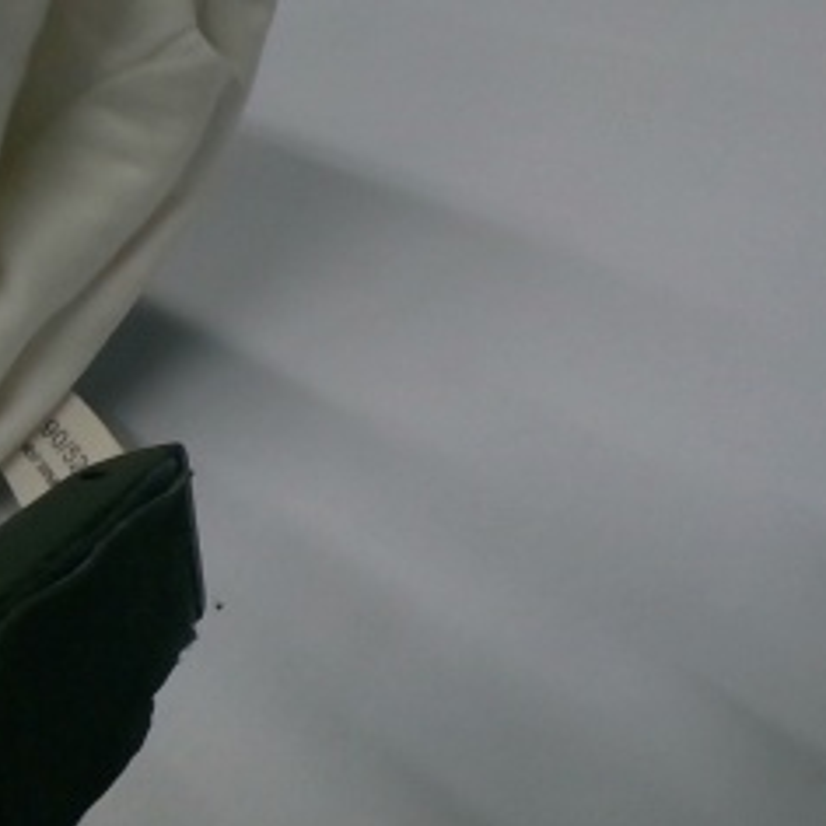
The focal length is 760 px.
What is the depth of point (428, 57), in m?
0.265
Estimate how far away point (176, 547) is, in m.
0.081
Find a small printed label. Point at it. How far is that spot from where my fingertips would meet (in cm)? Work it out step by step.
Where the fingertips would meet: pixel (559, 464), depth: about 11.2 cm
Small printed label: pixel (71, 442), depth: about 15.7 cm
Forward = object depth - fingertip depth = 15.7 - 11.2 = 4.5 cm
Right of the fingertips: about -9.7 cm
Down from the fingertips: about -0.2 cm
Distance = sqrt(forward^2 + right^2 + down^2) = sqrt(4.5^2 + (-9.7)^2 + (-0.2)^2) = 10.7 cm
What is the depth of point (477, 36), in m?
0.281
